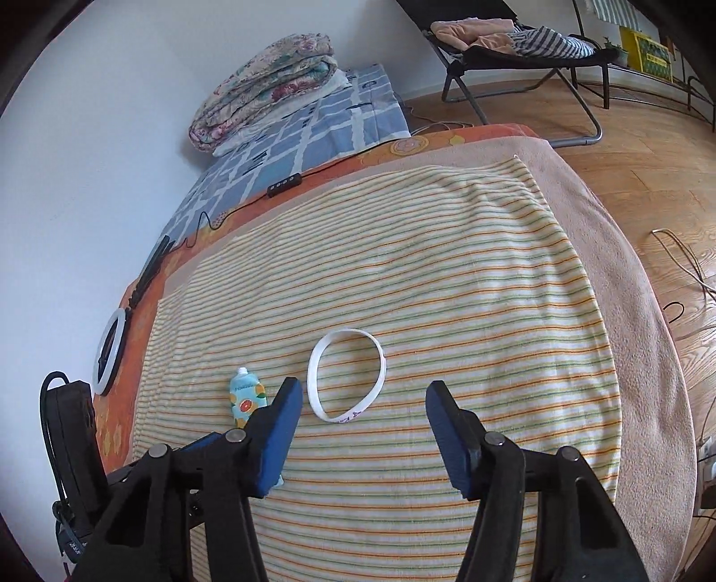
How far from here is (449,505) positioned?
133 millimetres

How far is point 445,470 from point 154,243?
1.196 meters

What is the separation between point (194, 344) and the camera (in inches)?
11.99

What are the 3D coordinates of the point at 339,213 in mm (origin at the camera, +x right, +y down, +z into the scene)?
(-23, -111, 298)

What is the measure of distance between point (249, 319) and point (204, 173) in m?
1.249

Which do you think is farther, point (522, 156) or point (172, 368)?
point (172, 368)

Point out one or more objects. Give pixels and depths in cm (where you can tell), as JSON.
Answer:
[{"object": "blue checked sheet", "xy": [291, 148], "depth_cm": 62.2}, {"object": "white wall", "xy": [112, 157]}, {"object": "orange flowered cover", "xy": [403, 146], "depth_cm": 37.6}, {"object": "ring light", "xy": [110, 354]}, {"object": "folding lounge chair", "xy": [514, 61]}, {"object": "folded flowered quilt", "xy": [269, 90], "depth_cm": 81.6}]

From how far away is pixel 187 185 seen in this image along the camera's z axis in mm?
1035

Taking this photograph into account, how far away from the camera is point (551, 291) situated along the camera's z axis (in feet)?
0.565

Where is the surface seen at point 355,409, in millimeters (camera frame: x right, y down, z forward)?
(-3, 68, 183)

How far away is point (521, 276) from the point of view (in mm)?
187

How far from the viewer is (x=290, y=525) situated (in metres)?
0.160

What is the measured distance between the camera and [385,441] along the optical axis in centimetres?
17.1

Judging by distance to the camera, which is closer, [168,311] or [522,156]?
[522,156]

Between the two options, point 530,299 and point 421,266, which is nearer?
point 530,299

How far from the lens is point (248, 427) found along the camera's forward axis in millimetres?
82

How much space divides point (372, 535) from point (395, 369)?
0.401 ft

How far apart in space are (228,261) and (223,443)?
0.333 meters
